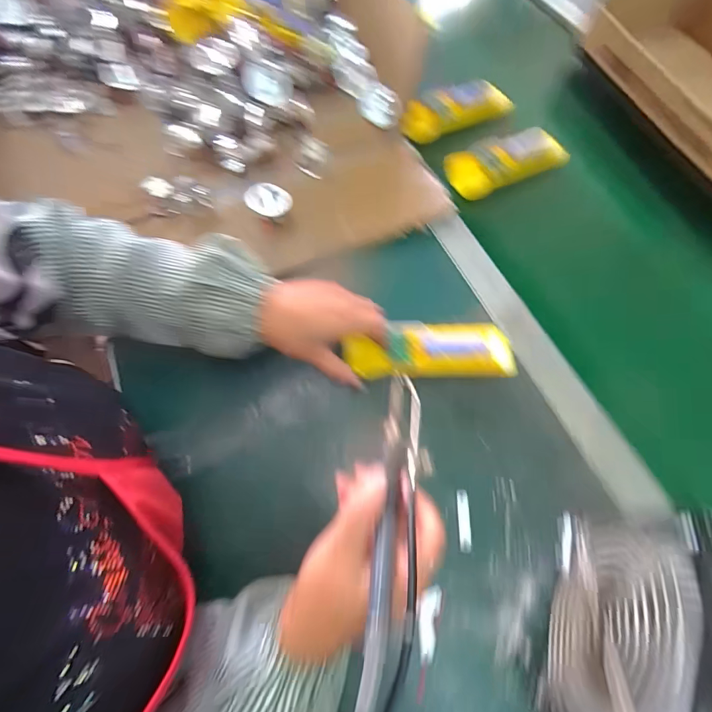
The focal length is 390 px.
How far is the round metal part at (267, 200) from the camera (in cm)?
47.2
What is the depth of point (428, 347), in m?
0.38
